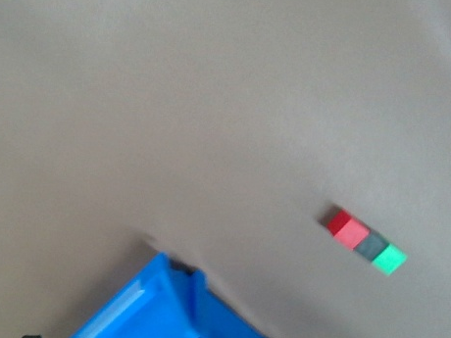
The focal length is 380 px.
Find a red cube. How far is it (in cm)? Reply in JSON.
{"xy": [347, 229], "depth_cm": 50.0}
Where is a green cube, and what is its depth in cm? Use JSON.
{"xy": [390, 259], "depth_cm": 50.3}
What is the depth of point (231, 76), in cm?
46.3
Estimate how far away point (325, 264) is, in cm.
55.3
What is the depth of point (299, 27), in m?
0.44
